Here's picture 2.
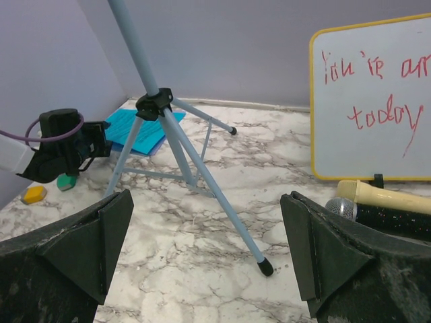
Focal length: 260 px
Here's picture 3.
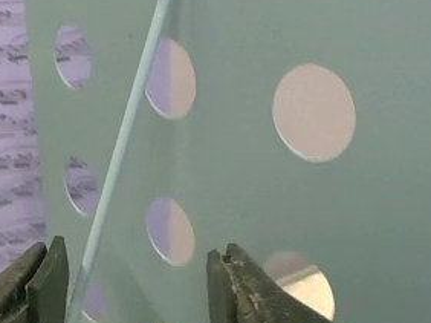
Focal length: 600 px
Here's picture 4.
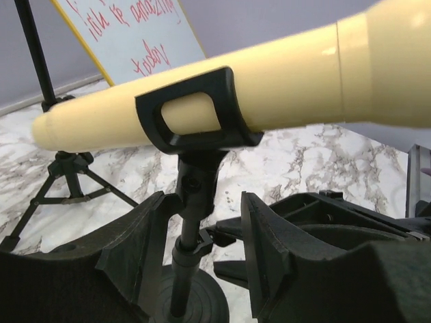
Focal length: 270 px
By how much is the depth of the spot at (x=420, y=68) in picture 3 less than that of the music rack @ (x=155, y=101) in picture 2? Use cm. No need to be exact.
29 centimetres
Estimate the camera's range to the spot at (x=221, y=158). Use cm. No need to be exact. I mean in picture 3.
15 centimetres
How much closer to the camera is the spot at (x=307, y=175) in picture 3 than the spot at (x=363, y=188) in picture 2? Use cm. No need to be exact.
32 centimetres
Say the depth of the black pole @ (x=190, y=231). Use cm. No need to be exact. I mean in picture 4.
17 centimetres
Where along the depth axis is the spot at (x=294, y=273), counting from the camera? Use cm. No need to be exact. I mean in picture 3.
14 centimetres
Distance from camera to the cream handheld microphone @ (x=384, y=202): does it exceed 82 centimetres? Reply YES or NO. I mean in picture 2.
NO
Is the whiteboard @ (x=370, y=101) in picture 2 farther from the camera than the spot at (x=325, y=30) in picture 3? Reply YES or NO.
YES
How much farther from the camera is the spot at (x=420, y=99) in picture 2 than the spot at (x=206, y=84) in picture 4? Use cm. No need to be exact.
35 centimetres
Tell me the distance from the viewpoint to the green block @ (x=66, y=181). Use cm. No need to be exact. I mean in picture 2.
69 centimetres
